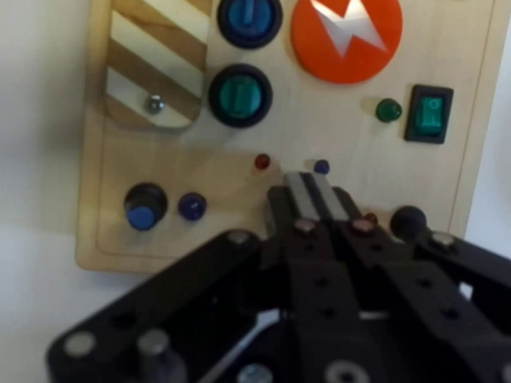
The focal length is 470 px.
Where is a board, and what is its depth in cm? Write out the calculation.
Pixel: (314, 125)
Endpoints: (87, 98), (491, 98)
Apparent size = 491 − 87 = 404 px
Physical size ≈ 14.8 cm
Distance from the camera = focal length × physical size ÷ apparent size = 470 × 14.8 ÷ 404 = 17.2 cm
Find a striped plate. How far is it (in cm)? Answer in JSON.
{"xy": [157, 20], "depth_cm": 15.5}
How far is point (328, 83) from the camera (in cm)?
16.8
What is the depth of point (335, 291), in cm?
9.6
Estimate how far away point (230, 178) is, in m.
0.17
